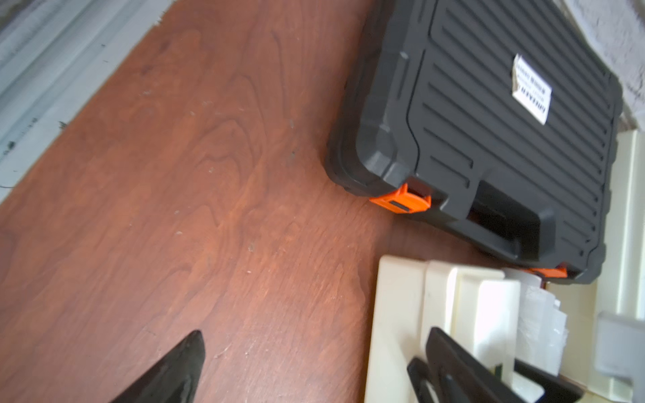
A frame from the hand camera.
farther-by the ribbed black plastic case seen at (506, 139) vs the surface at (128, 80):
3.2 cm
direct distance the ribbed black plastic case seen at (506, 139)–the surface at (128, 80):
32.9 cm
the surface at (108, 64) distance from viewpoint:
17.7 cm
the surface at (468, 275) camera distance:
17.7 cm
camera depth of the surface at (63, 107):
16.7 cm
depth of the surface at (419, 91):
17.3 cm
